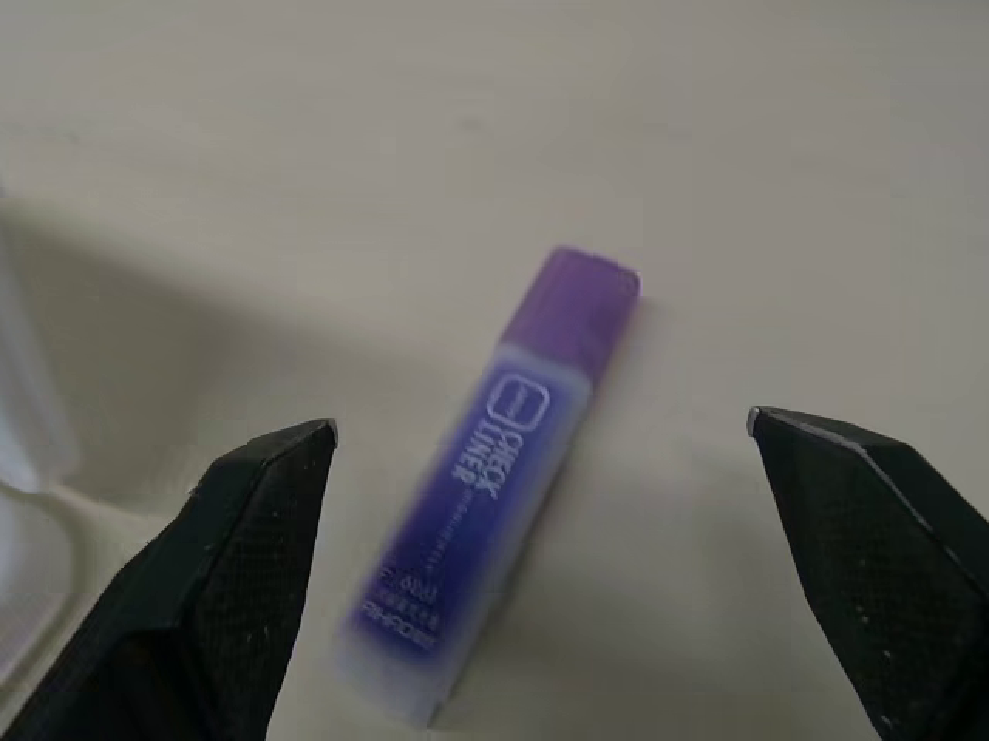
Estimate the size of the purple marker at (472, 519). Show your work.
True span ≈ 11.1 cm
Opposite edges: (376, 697), (614, 260)
Apparent span = √((614 − 376)² + (697 − 260)²) = 498 px
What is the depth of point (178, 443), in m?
0.147
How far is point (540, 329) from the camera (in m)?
0.139
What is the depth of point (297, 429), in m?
0.094
